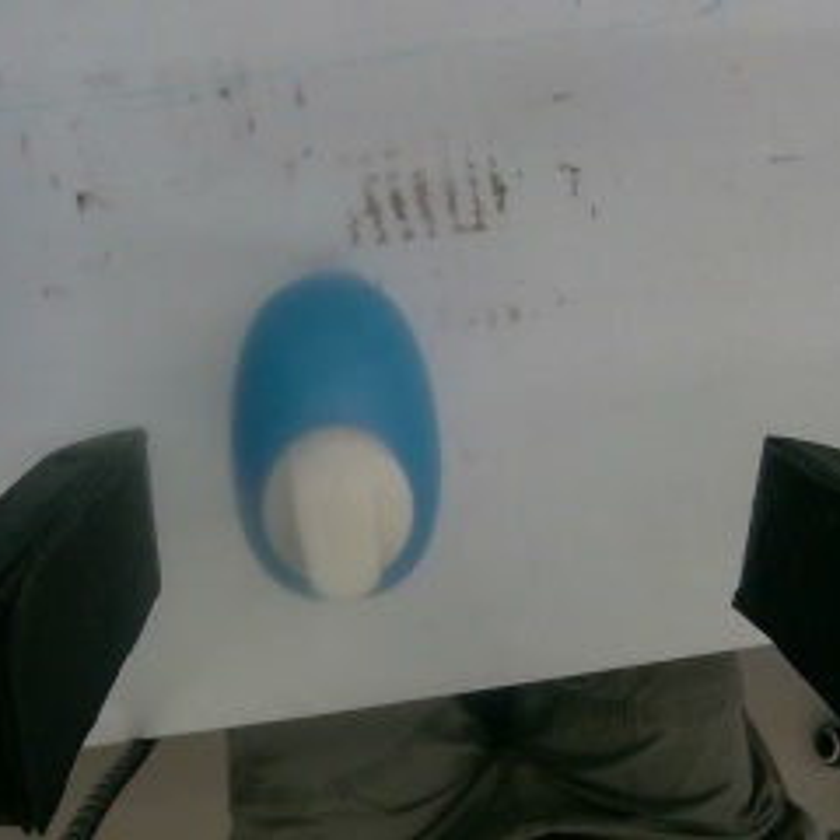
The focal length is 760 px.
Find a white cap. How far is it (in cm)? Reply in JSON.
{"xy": [337, 516], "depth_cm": 15.6}
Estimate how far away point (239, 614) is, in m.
0.366
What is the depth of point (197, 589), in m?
0.363
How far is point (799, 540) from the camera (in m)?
0.087
